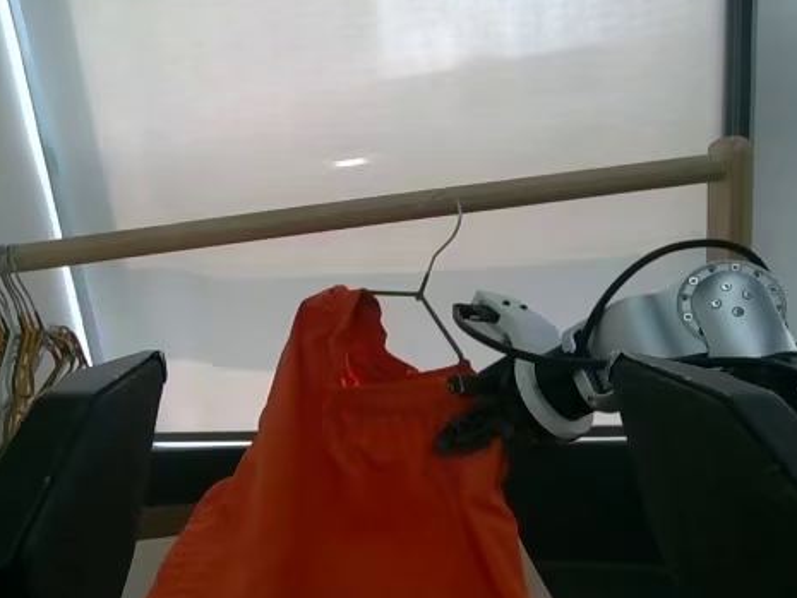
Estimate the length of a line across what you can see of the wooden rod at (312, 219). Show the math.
True span ~ 68.7 cm
Endpoints: (15, 258), (725, 165)
Span in the image = sqrt((725 - 15)**2 + (258 - 165)**2) = 716 px
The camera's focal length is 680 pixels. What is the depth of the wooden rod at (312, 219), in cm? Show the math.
Distance from the camera = focal length * true span / span in the image = 680 * 68.7 / 716 = 65.2 cm
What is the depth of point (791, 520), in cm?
6.5
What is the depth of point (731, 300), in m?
0.363
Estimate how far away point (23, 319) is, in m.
0.721
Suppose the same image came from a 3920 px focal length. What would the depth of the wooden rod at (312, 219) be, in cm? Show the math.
Distance from the camera = focal length * true span / span in the image = 3920 * 68.7 / 716 = 376.1 cm
